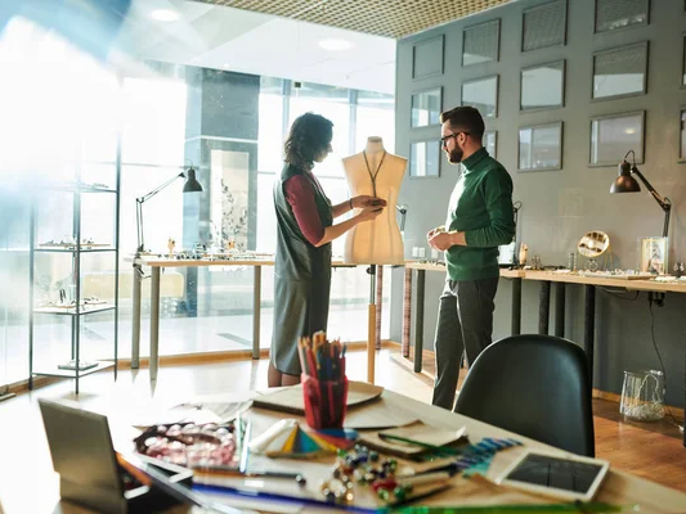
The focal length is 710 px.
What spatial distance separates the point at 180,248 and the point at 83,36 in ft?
6.95

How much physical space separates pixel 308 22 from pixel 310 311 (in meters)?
4.05

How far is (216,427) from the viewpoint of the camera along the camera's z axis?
1.31 metres

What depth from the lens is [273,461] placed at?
116cm

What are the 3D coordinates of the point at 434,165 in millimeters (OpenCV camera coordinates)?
(821, -828, 6420)

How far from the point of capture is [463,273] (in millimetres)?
3298

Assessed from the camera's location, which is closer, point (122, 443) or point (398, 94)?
point (122, 443)

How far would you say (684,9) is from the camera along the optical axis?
4424 mm

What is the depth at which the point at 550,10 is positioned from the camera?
5.29 m

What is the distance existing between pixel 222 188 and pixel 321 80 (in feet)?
6.27

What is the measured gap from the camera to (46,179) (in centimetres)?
465

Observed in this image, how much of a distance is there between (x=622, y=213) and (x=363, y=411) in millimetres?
3773

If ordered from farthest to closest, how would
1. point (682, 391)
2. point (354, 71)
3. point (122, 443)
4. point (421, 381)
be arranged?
point (354, 71) > point (421, 381) > point (682, 391) > point (122, 443)

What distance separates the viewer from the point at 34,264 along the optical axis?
188 inches

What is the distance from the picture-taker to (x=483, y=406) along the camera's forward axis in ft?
5.92

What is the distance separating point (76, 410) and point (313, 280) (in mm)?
2028

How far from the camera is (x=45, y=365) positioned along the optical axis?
4945 millimetres

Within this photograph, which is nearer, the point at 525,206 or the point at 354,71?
the point at 525,206

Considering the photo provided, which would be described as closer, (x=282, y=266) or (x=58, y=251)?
(x=282, y=266)

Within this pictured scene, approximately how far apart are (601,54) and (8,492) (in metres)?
4.84

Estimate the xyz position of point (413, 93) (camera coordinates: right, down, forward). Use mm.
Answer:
(659, -1529, 6644)

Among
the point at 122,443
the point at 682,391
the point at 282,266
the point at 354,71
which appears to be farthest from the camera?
the point at 354,71

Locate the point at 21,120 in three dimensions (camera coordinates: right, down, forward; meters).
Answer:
(-2.00, -0.85, 4.39)
